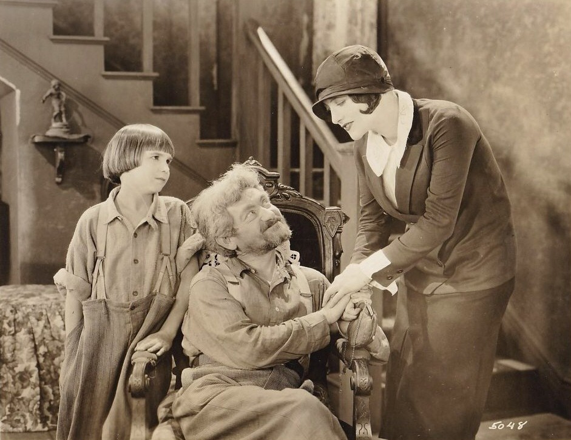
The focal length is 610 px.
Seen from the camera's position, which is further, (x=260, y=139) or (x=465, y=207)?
(x=260, y=139)

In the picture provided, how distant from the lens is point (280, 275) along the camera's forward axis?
2.06m

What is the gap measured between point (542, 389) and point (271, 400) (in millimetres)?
1305

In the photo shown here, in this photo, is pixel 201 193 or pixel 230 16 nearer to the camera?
pixel 201 193

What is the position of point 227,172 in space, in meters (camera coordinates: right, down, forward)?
(-0.20, -0.16, 2.09)

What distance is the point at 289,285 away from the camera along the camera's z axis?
81.9 inches

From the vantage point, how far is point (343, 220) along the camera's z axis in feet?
7.84

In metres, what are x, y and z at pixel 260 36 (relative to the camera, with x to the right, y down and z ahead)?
(-0.10, -0.78, 2.55)

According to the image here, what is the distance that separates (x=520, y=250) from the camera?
231cm

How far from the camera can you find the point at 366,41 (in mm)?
2500

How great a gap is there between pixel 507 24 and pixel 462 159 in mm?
754

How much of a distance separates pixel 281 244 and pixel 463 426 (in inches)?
39.6

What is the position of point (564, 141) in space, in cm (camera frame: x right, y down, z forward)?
(110, -31, 238)

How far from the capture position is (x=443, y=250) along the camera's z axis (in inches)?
83.4

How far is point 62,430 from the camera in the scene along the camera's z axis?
214 cm

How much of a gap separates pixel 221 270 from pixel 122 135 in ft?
1.91

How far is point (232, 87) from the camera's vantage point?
8.30 ft

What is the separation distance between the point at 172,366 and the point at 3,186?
38.3 inches

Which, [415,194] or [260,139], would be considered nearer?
[415,194]

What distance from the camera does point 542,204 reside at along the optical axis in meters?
2.40

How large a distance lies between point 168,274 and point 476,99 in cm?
137
